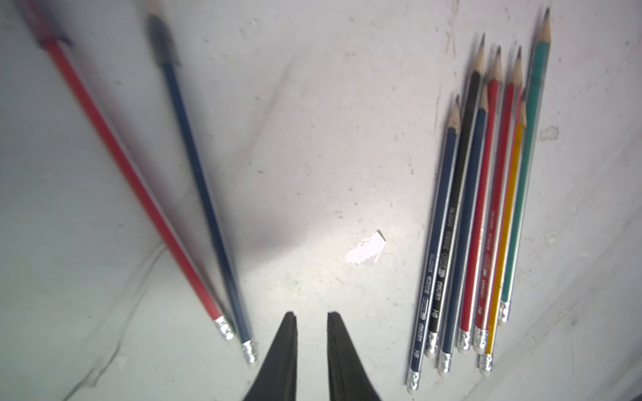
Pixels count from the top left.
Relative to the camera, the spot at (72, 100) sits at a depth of 10 centimeters.
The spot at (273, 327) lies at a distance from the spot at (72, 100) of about 14 centimeters.
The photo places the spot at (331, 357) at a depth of 8 centimeters.
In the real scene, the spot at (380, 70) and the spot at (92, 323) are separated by 20 centimeters, point to point.
